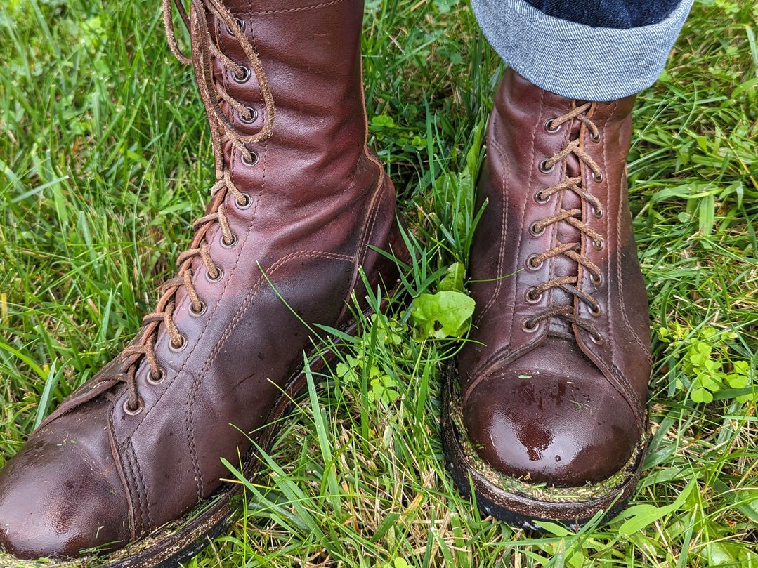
The boot toe cap at (552, 420) — how wide is it in reality?
Answer: Around 88mm across.
Please tell me the depth of the boot toe cap at (552, 420) as seen from the camera.
Answer: Looks like 547mm.
Work out how far the brown leather boot at (218, 296) is from the camera's viewpoint.
Answer: I'd say 585mm.
Please determine how far apart the boot welt at (126, 560) and the brown leather boot at (218, 296) are.
Answer: Just about 137mm.
